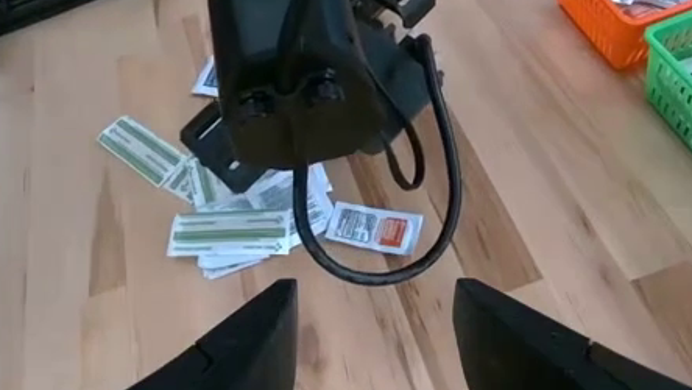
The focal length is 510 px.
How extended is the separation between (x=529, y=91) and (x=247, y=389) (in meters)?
0.37

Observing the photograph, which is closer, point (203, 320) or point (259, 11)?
point (259, 11)

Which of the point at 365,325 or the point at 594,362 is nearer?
the point at 594,362

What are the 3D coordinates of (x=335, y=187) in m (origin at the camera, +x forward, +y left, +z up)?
(0.371, 0.008, 0.005)

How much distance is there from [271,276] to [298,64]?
0.662 ft

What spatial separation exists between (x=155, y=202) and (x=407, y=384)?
0.24 metres

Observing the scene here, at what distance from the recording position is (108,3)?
536mm

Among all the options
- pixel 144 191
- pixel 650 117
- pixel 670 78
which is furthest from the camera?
pixel 144 191

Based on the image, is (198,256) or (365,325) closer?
(365,325)

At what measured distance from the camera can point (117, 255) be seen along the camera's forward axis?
0.38 m

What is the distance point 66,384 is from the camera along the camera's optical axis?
12.99 inches

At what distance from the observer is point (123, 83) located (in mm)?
469

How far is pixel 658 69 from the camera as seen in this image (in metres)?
0.33

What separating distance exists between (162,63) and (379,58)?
28.2cm

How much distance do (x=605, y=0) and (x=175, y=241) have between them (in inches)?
13.60

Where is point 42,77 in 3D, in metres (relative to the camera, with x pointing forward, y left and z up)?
(0.496, 0.303, 0.117)

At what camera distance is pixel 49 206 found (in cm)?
41.1

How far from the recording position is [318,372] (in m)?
0.31

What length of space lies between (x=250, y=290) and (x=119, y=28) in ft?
1.09

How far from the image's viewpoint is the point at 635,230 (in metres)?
0.32

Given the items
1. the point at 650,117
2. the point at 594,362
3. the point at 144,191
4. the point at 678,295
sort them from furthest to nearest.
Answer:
the point at 144,191 > the point at 650,117 > the point at 678,295 > the point at 594,362

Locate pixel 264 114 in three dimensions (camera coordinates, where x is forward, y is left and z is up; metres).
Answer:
(0.184, 0.030, 0.029)

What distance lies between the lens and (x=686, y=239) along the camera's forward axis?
1.012 ft
